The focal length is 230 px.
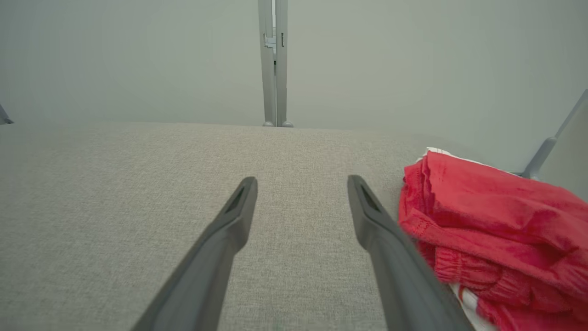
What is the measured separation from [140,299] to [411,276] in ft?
0.657

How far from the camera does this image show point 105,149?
343 millimetres

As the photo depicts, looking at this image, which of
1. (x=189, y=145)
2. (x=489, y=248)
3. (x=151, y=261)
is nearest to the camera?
(x=489, y=248)

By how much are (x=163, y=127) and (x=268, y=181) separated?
0.276 m

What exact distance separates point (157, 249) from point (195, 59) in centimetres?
61.6

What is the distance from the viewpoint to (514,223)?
0.156 meters

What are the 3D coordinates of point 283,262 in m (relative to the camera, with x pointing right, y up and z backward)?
(-0.011, -0.085, -0.199)

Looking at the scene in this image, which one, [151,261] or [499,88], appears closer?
[151,261]

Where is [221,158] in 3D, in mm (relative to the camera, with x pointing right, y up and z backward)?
(-105, 10, -325)

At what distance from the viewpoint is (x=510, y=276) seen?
14.5 centimetres

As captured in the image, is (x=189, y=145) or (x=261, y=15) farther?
(x=261, y=15)

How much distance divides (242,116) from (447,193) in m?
0.664

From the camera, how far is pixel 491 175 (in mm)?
225

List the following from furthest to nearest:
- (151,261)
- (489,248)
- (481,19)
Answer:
(481,19) > (151,261) > (489,248)

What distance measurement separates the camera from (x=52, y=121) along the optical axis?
0.768 m

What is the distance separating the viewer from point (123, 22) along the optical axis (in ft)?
1.980

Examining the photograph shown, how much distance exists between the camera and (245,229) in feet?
0.287

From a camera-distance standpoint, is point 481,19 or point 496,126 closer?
point 481,19

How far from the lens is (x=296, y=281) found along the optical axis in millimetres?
186

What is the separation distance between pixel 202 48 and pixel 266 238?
63.0 cm

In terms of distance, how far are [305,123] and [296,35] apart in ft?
0.863

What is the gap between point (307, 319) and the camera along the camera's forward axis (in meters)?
0.166

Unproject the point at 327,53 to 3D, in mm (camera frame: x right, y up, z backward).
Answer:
(91, 319, -645)
